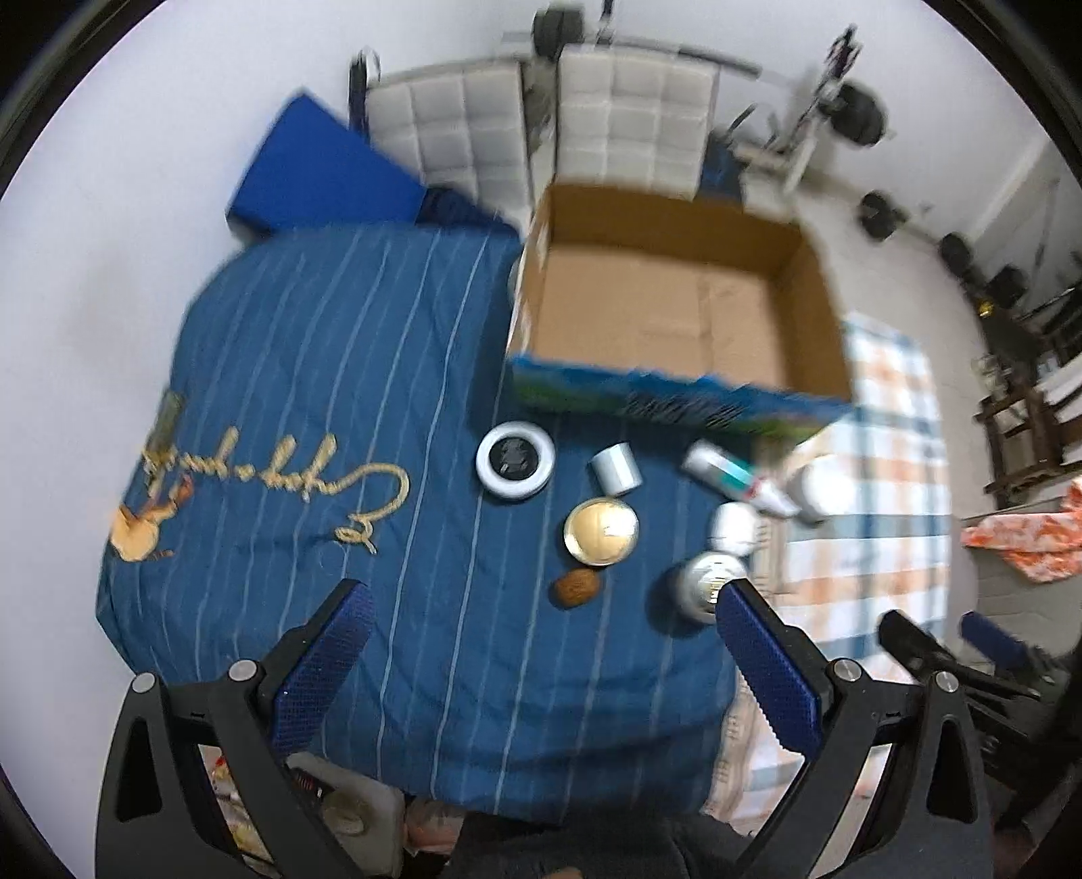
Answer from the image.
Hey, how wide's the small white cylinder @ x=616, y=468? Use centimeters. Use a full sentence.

The breadth of the small white cylinder @ x=616, y=468 is about 3.9 centimeters.

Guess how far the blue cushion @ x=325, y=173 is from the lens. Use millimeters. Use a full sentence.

The camera sees the blue cushion @ x=325, y=173 at a depth of 553 millimeters.

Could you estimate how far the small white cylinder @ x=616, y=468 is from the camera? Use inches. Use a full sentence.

The z-distance from the camera to the small white cylinder @ x=616, y=468 is 14.7 inches.

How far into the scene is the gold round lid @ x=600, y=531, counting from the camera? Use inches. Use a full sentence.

Relative to the camera, the gold round lid @ x=600, y=531 sits at a depth of 14.0 inches.

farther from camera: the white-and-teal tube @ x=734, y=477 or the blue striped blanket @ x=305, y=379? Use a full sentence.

Of the white-and-teal tube @ x=734, y=477 and the blue striped blanket @ x=305, y=379, the one farther from the camera is the blue striped blanket.

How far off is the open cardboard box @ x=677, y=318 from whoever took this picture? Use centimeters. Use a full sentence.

The distance between the lens and the open cardboard box @ x=677, y=318 is 44.5 centimeters.

